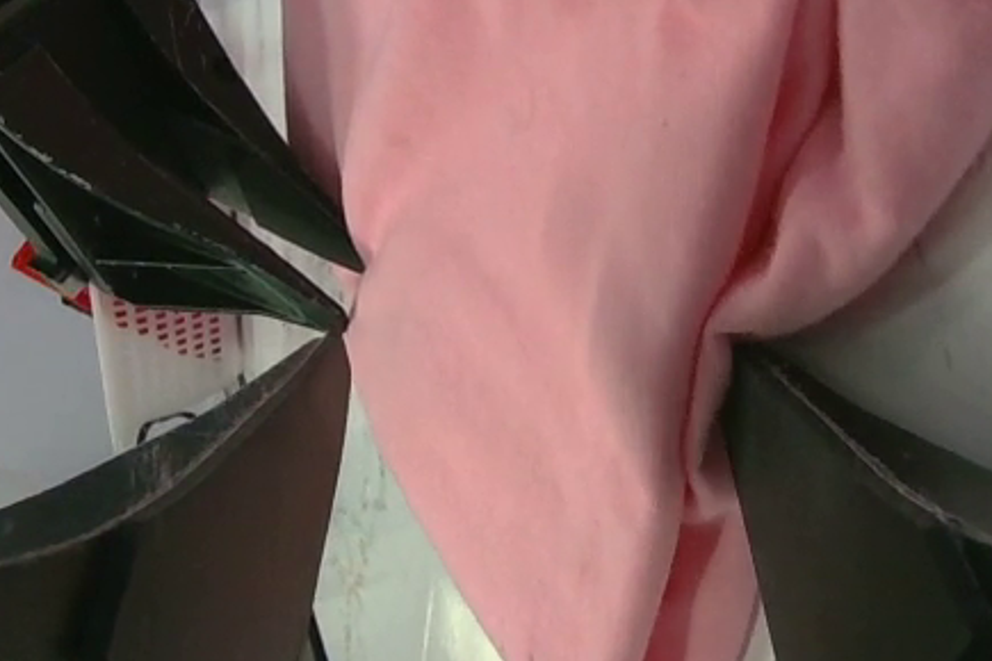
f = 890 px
Along the approach direction, how far is the pink fabric at (651,60) past the fingertips in millimeters? Just the number.
19
How far left/right must the TCP travel to sit in line with the pink fabric at (651,60) in millimeters?
17 to the right
